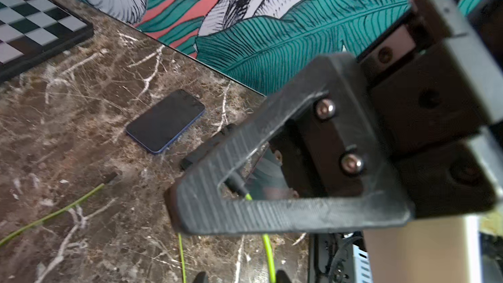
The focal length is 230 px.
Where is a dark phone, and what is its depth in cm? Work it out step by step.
Location: (154, 129)
Opposite edges: (153, 105), (179, 135)
Span in pixels = √((179 − 153)² + (135 − 105)²) = 40 px
Real span ≈ 7.4 cm
Distance from the camera = focal length × real span ÷ span in pixels = 230 × 7.4 ÷ 40 = 42.5 cm
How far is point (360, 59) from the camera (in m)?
0.091
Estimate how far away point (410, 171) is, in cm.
7.5
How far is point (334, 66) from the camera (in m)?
0.083
